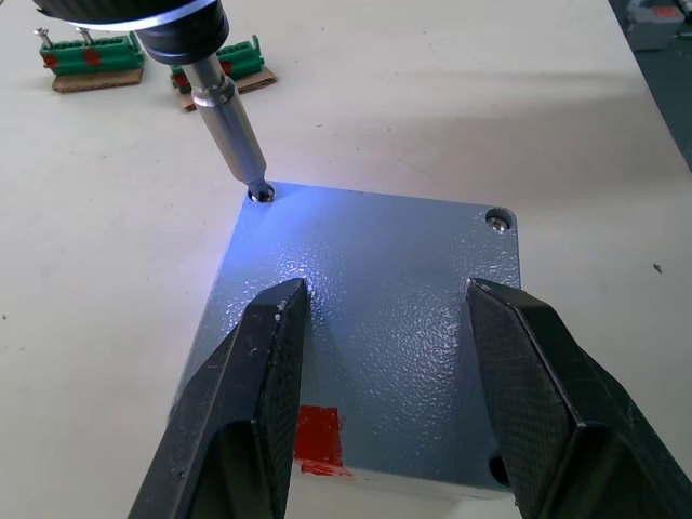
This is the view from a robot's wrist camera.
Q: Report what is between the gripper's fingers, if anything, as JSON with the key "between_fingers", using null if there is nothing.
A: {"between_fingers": "grey box"}
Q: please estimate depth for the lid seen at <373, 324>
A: approximately 97 mm
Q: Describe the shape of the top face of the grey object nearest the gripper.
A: Its top face is flat and roughly square.
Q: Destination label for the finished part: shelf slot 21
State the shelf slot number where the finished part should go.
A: The finished part should go in shelf slot 21.
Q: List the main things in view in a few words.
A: grey box, screwdriver bit, screws, green connector blocks, black gripper fingers
